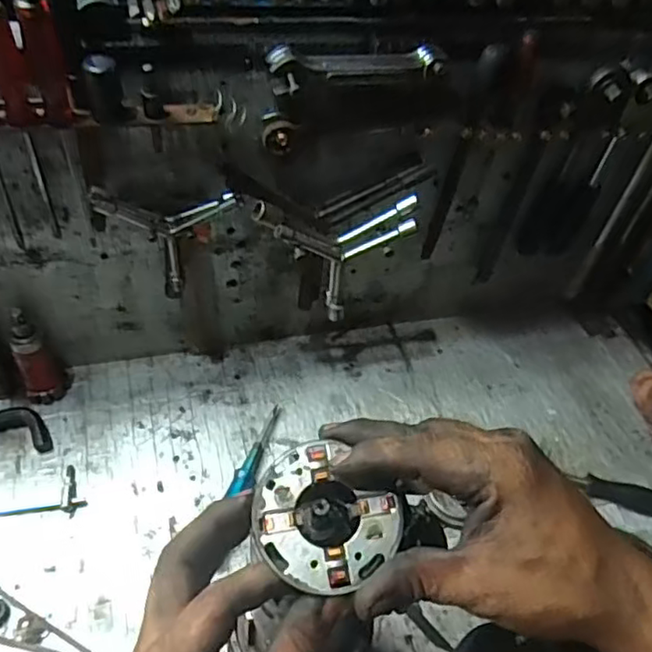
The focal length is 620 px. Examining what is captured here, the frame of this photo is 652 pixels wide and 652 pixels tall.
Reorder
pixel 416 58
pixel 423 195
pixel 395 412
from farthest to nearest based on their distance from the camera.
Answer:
pixel 395 412, pixel 423 195, pixel 416 58

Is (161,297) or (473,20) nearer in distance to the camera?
(473,20)

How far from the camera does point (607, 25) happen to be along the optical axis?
22.83 inches

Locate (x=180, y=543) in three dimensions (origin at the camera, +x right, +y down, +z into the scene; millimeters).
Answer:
(-75, 111, 319)

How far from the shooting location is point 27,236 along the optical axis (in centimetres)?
59.7

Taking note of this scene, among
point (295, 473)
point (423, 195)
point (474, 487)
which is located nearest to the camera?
point (474, 487)

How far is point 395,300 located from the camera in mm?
801

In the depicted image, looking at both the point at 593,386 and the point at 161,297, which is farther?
the point at 593,386

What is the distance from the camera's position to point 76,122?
0.498m

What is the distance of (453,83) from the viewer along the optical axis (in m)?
0.577

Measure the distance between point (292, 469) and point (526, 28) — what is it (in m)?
0.451

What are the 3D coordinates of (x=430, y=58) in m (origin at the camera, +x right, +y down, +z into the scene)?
(0.090, -0.228, 0.531)

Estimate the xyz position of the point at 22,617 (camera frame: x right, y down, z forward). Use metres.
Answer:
(-0.274, 0.262, 0.560)

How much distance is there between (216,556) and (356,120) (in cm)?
42.1

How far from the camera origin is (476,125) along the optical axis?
61.2 cm

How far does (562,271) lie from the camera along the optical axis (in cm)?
81.6

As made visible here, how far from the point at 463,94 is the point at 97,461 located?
53.3cm

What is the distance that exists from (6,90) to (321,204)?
299 millimetres

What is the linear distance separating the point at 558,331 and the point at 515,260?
14.9 cm

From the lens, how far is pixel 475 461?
0.288 m

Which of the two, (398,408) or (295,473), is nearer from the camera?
(295,473)

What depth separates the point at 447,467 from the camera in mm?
291

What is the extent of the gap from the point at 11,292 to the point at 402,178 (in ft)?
1.382
